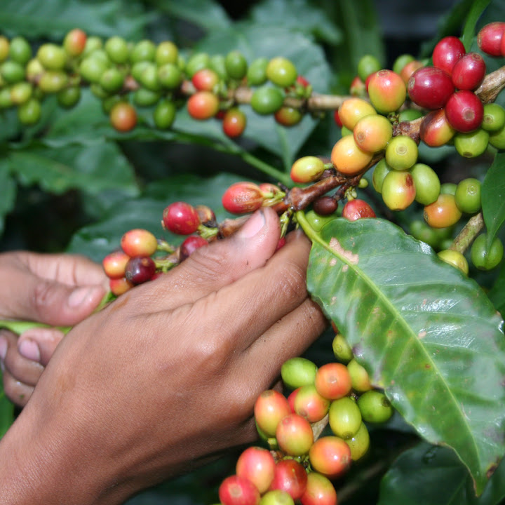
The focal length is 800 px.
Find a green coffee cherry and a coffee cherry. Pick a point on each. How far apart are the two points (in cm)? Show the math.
Green coffee cherry: pixel (344, 417), depth ≈ 26.4 cm
Coffee cherry: pixel (257, 467), depth ≈ 25.9 cm
Difference across the image ≈ 3.3 cm
Depth difference = 26.4 - 25.9 = 0.5 cm
Distance = √(difference across the image² + depth difference²) = √(3.3² + 0.5²) = 3.3 cm
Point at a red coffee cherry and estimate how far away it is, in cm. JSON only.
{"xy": [430, 87], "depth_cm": 26.9}
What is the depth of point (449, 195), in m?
0.292
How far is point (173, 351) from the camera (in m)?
0.276
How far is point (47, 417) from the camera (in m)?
0.297
